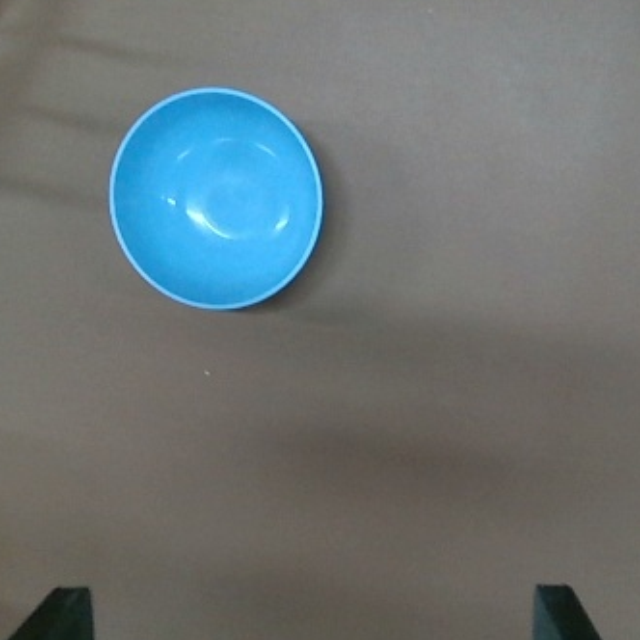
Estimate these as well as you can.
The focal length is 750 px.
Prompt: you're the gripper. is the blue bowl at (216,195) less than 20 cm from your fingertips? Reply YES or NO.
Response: NO

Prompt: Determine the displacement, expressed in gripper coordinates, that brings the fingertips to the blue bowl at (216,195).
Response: left: 8.7 cm / up: 11.4 cm / forward: 34.3 cm

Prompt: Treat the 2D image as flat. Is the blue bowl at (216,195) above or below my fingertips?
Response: above

